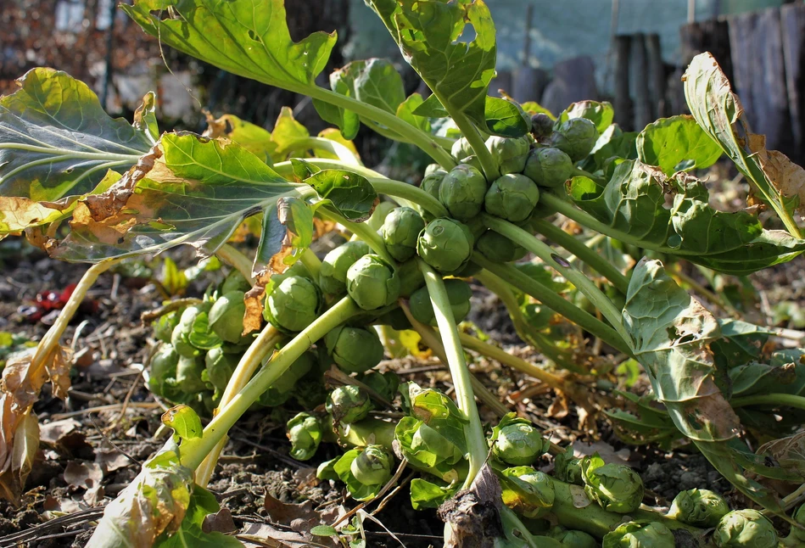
### Nearer to camera: the large green leaf @ 175,202, or the wooden post @ 640,82? Tell me briefly.
Going with the large green leaf.

### What is the depth value of the brussels sprout @ 698,507? (Unit: millimeters) Answer in a sentence.
I'd estimate 561 mm.

### Depth ordering question: point 192,445 in front of point 552,163 relative to the camera? Return a boolean.
true

### i need the depth for the plant stem @ 456,371
(Unit: millimeters) Answer in a sentence.
The camera is 604 mm from the plant stem @ 456,371.

